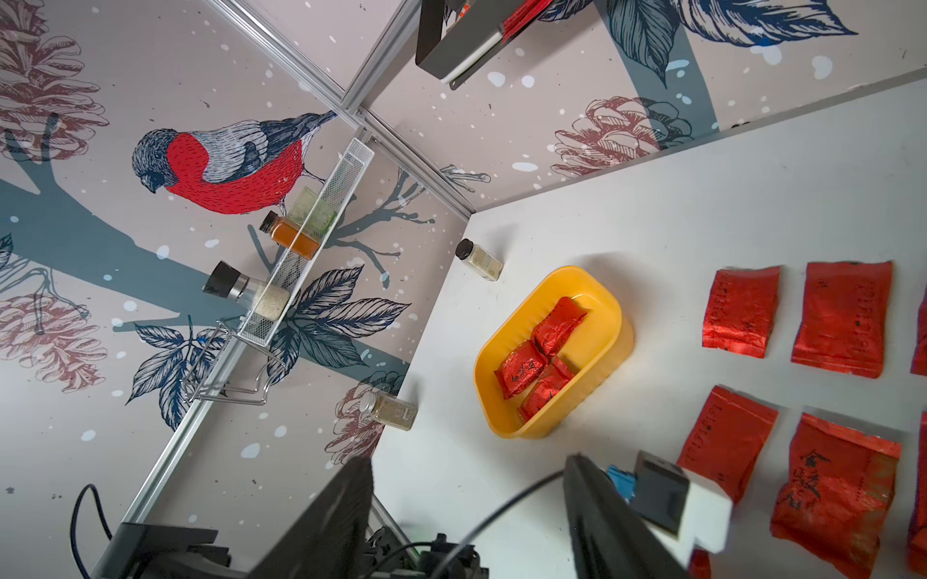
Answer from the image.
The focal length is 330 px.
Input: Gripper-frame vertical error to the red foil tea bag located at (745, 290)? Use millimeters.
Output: 75 mm down
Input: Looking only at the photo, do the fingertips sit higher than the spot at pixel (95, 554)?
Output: yes
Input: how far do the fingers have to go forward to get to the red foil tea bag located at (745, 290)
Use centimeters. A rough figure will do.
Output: 26 cm
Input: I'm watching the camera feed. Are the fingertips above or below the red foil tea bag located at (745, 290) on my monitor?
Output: below
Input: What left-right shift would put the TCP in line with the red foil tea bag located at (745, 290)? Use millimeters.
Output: 305 mm to the right
